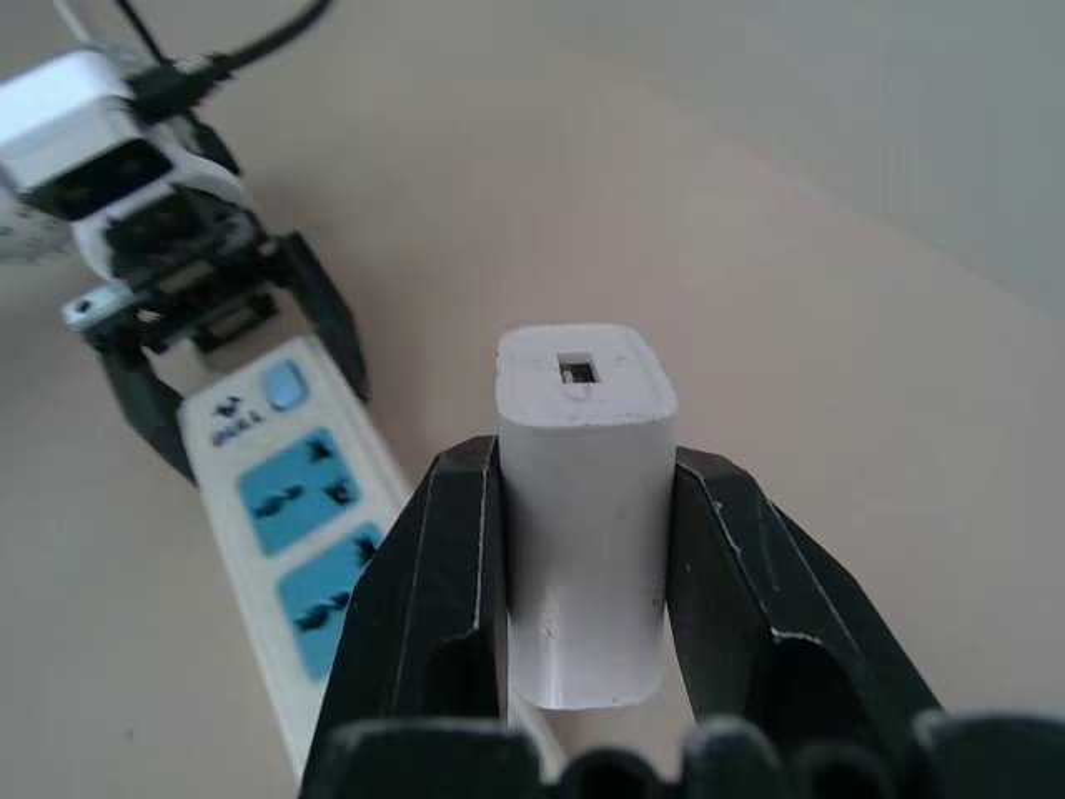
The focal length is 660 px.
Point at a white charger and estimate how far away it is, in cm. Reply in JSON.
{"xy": [583, 501], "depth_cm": 8.1}
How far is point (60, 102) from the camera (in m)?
0.20
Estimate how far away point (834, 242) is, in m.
0.29
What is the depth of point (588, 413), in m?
0.08
